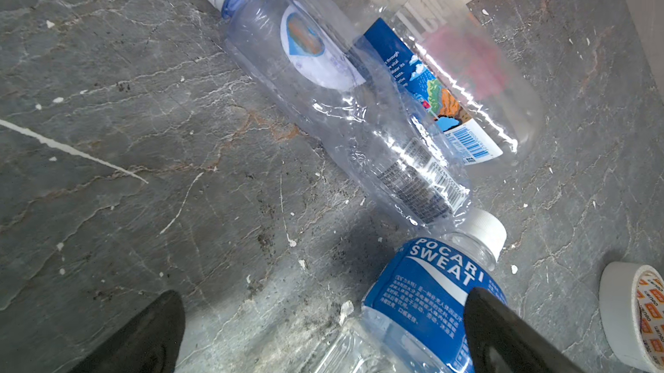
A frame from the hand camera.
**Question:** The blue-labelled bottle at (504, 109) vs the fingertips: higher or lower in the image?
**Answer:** Higher

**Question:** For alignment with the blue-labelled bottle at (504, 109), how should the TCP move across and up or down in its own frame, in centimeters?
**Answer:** 10.7 cm to the right and 2.9 cm up

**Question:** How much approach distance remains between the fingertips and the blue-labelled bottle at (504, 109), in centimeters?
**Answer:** Around 9.8 cm

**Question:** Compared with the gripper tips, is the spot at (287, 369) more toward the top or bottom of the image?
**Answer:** Bottom

